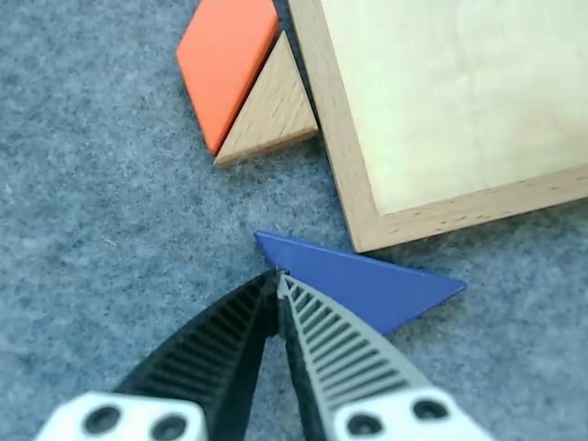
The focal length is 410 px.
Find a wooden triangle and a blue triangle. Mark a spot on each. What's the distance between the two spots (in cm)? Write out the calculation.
Wooden triangle: at (274, 119), depth ~ 12.7 cm
Blue triangle: at (387, 294), depth ~ 12.0 cm
Gap in the image plane ~ 6.2 cm
Depth gap = 12.7 - 12.0 = 0.7 cm
Total distance = sqrt(gap in the image plane**2 + depth gap**2) = sqrt(6.2**2 + 0.7**2) = 6.2 cm
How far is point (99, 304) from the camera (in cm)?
13.4
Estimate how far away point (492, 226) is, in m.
0.130
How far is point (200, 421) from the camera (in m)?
0.072
